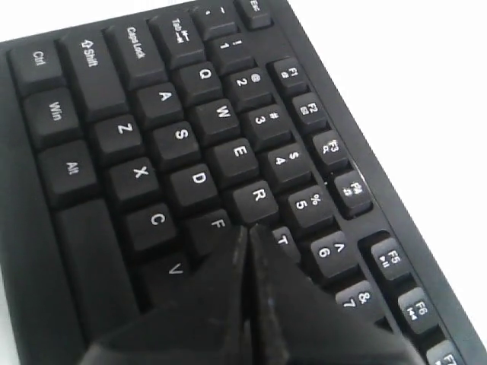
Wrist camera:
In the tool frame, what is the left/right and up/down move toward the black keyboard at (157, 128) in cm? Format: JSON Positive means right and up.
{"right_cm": -3.4, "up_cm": 3.7}
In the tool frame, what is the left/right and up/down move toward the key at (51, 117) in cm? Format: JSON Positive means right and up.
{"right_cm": -7.1, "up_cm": 4.2}
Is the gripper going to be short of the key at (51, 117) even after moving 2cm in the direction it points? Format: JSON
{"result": true}
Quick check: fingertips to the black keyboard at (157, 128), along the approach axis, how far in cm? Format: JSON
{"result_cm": 4.0}
